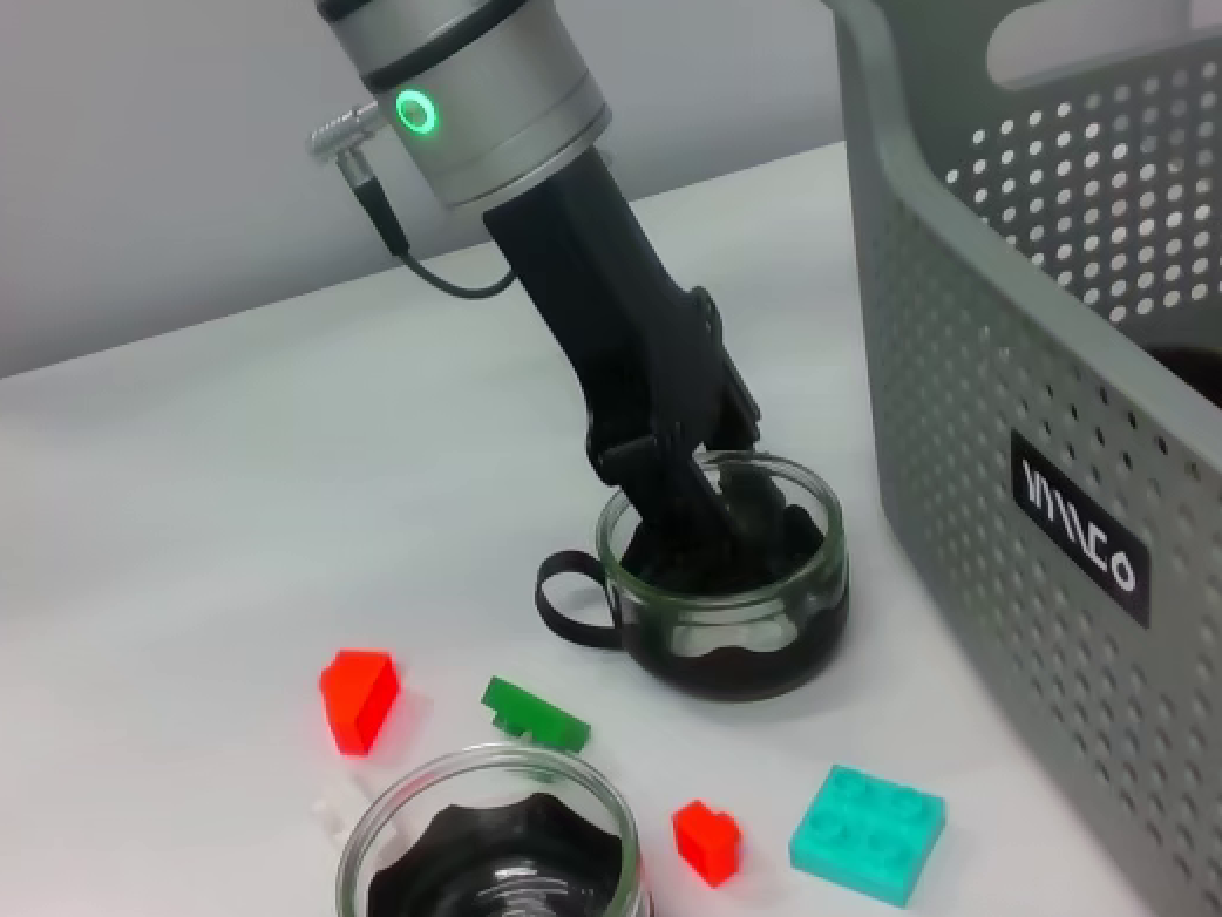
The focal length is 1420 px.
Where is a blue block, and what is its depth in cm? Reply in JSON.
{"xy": [871, 831], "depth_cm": 37.8}
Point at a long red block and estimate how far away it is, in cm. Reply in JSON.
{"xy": [360, 683], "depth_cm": 45.9}
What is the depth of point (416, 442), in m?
0.600
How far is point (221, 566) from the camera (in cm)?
55.6
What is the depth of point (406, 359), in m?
0.662
